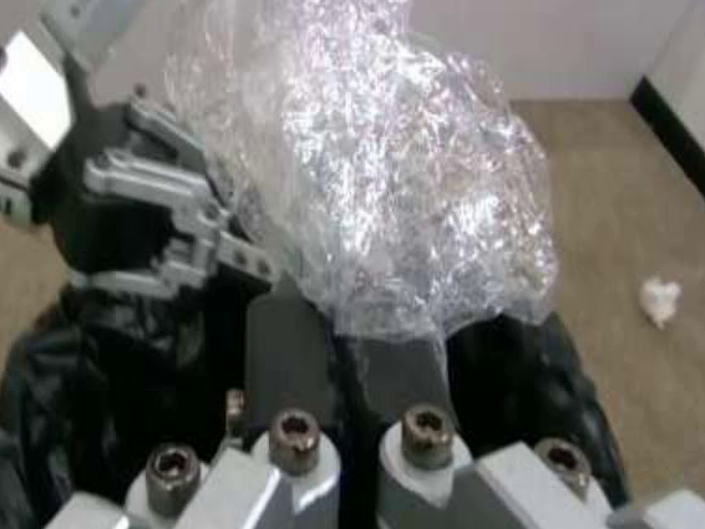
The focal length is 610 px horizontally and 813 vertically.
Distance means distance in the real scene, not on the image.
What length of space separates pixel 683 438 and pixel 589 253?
28.2 cm

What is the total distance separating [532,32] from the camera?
1234 millimetres

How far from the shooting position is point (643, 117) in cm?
152.8

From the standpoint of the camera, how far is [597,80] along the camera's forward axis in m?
1.445

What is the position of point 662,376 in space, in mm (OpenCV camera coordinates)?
(493, 136, 1063)

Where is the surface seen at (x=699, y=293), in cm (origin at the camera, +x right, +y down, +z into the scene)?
(63.5, 4.1, 123.3)

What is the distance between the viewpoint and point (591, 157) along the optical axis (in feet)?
4.418

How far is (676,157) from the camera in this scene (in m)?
1.473

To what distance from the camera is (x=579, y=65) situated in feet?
4.518

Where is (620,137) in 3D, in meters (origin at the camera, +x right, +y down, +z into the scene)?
(0.579, -0.209, 1.439)

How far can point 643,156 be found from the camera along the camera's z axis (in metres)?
1.433

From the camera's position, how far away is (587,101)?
1.470 metres

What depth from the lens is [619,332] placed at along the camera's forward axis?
3.551 feet
